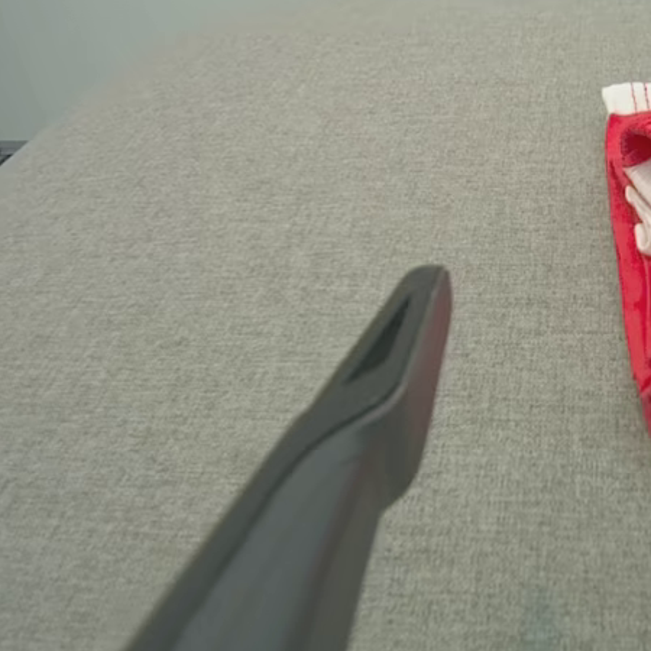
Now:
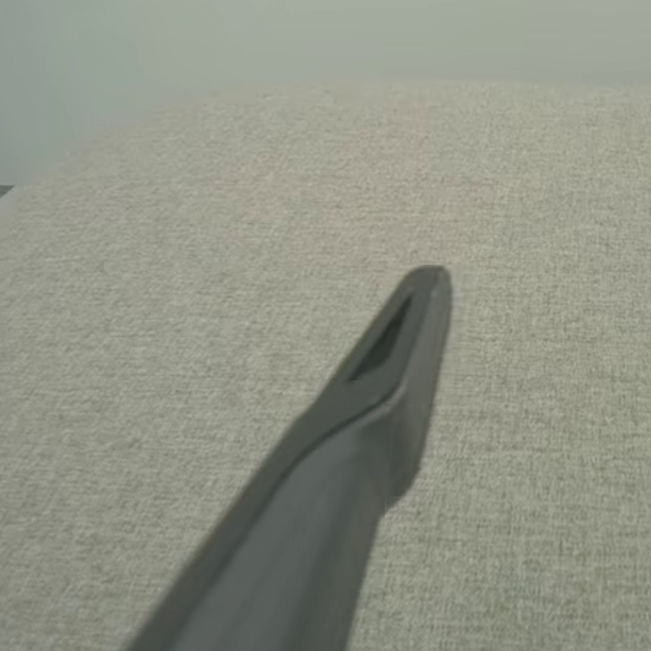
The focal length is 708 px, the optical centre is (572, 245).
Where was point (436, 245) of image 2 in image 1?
[473, 143]
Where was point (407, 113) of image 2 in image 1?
[436, 23]
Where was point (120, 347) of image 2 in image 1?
[163, 256]
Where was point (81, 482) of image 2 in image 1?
[132, 381]
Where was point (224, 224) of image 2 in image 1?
[258, 137]
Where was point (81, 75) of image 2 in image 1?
[114, 24]
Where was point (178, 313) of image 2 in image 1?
[217, 221]
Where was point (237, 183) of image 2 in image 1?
[269, 97]
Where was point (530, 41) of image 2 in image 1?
out of view
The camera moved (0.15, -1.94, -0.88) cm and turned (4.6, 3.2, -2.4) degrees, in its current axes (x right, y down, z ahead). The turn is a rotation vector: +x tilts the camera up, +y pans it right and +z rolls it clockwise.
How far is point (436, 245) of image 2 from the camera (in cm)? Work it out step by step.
Match in image 1: (473, 143)
Lens distortion: small
Corrected for the turn = (473, 143) rotated by (-4.6, -3.2, 2.4) degrees = (437, 195)
Shift in y = 195 − 245 = -50 px
Pixels from centre = 195 − 245 = -50 px
Depth = (focal length × move down − pixels from centre × move ahead) ÷ shift = (708 × (-1.94) − (-50) × (-0.88)) ÷ (-50) = (-1373.52 − 44) ÷ (-50) = -1417.52 ÷ (-50) = 28.4 cm
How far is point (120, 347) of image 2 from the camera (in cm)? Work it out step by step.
Match in image 1: (163, 256)
Lens distortion: too large to triangulate
Depth by eye ≈ 24.4 cm
